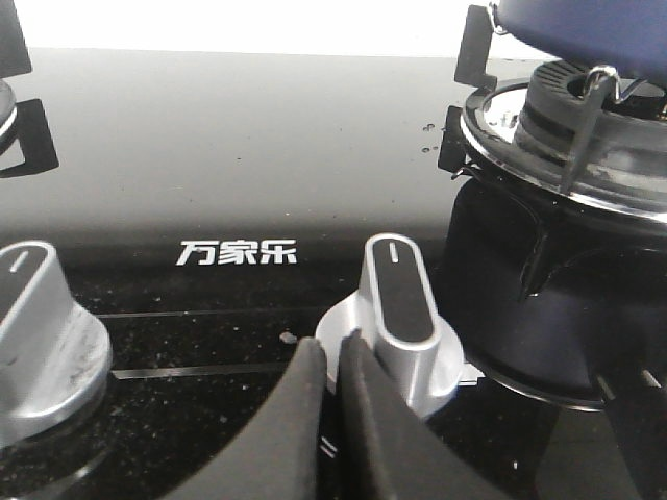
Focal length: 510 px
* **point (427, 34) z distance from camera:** 54 centimeters
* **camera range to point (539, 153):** 27 centimeters
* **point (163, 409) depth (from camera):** 15 centimeters
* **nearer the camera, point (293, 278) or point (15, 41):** point (293, 278)
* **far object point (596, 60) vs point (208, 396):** point (596, 60)
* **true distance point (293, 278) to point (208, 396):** 6 centimeters
